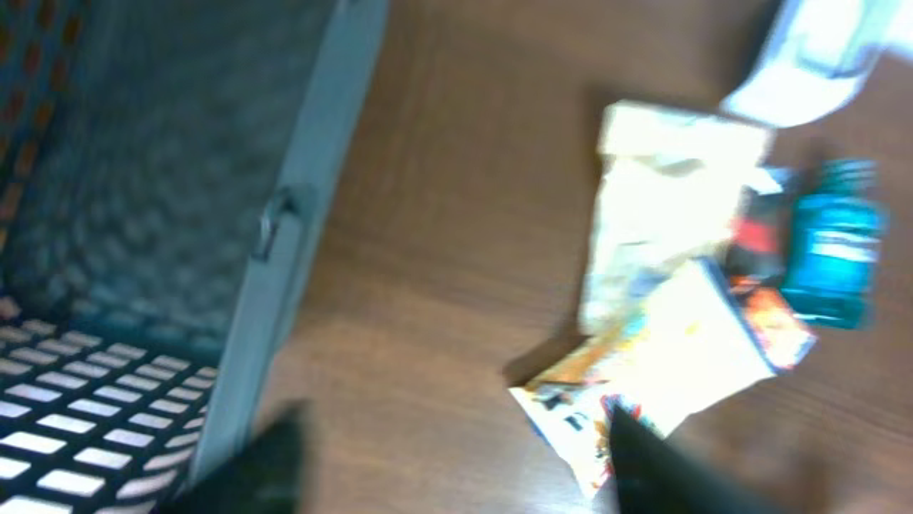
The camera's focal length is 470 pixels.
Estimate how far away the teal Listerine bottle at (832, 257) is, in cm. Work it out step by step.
Physical size ≈ 17.2 cm
Edge pixels: (821, 322), (850, 159)
Apparent size = √((850 − 821)² + (322 − 159)²) = 166 px
Distance = focal length × physical size ÷ apparent size = 470 × 17.2 ÷ 166 = 48.7 cm
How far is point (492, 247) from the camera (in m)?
0.455
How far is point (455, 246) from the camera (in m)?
0.450
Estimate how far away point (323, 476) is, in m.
0.430
